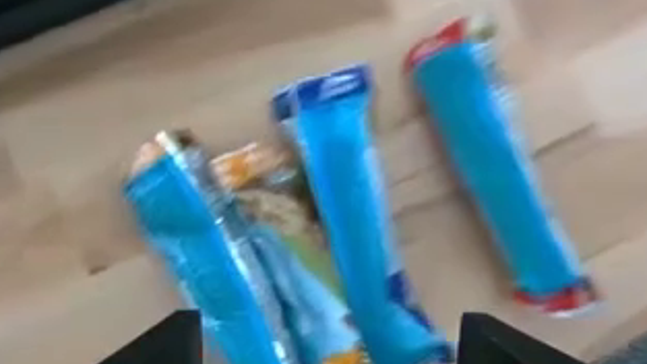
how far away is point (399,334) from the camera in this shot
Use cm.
It's roughly 26.8 cm from the lens.
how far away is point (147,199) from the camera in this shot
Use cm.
It's roughly 25.5 cm from the lens.
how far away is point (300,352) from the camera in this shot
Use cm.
It's roughly 26.4 cm from the lens.
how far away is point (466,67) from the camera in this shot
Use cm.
It's roughly 27.8 cm from the lens.
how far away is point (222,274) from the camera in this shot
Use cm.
It's roughly 25.9 cm from the lens.
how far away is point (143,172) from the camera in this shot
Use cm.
It's roughly 25.9 cm from the lens.
